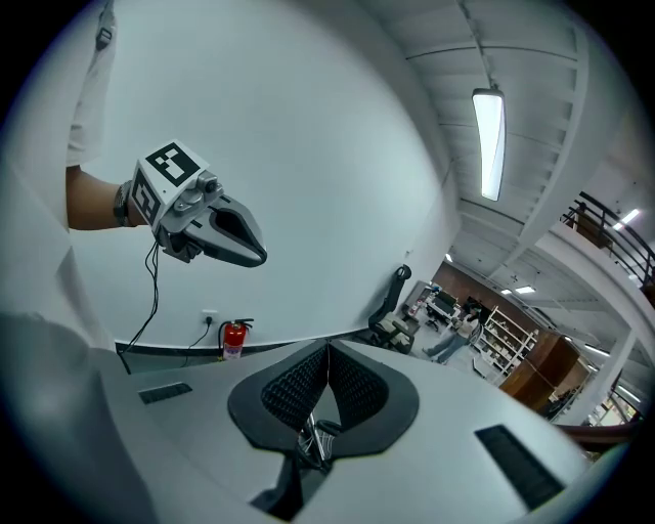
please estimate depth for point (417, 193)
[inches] The depth is 49.9 in.
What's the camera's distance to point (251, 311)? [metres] That's 0.917 m.
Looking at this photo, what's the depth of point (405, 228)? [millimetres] 1427 mm from the camera.
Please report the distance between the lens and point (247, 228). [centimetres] Its depth is about 19.6 cm.
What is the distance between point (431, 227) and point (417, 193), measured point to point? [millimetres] approx 732 mm
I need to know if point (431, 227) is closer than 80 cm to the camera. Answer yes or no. no
